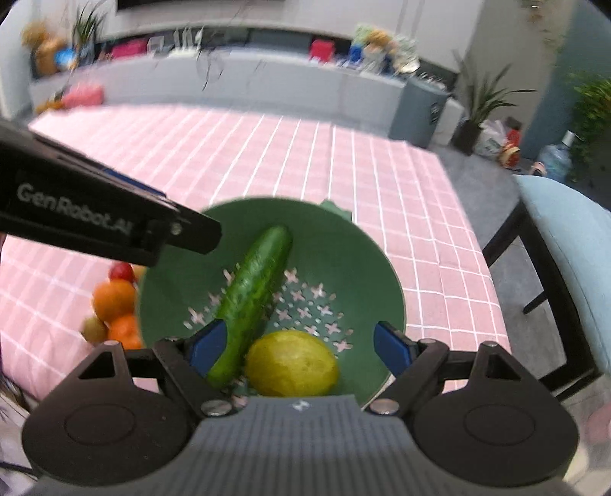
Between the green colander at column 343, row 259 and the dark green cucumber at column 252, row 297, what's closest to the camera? the dark green cucumber
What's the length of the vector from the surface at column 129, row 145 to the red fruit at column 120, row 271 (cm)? 31.0 cm
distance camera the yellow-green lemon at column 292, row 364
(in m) 0.175 m
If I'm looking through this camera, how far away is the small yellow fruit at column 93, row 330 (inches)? 7.8 in
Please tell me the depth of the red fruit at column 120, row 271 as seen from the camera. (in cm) 22.7 cm
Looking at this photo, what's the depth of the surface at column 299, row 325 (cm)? 24.6 cm
